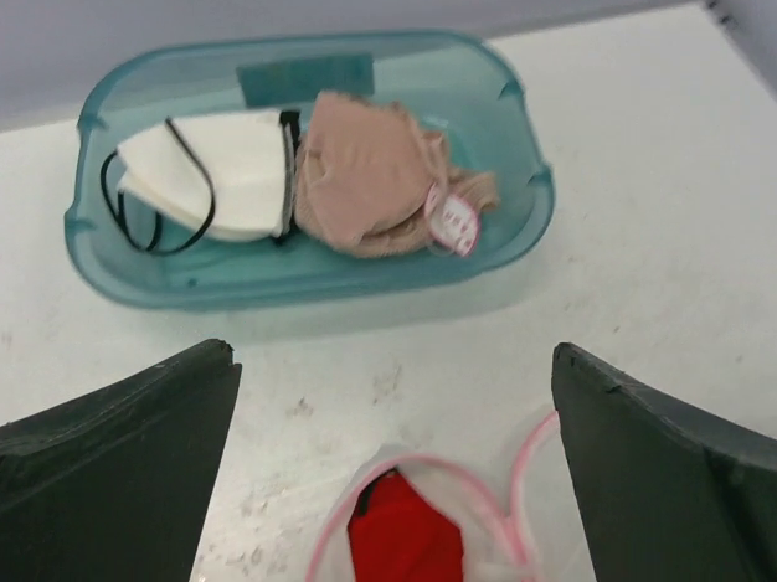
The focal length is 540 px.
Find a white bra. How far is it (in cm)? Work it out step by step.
Location: (221, 173)
Edge pixels: (122, 175), (292, 175)
Apparent size = 292 − 122 = 170 px
Physical size ≈ 13.3 cm
Distance = focal length × physical size ÷ apparent size = 540 × 13.3 ÷ 170 = 42.2 cm
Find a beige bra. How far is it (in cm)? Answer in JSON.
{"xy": [370, 173], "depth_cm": 45.3}
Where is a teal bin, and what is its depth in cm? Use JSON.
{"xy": [134, 284], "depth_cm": 37.2}
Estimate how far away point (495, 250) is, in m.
0.390
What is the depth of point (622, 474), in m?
0.098
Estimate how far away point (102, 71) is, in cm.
53.0
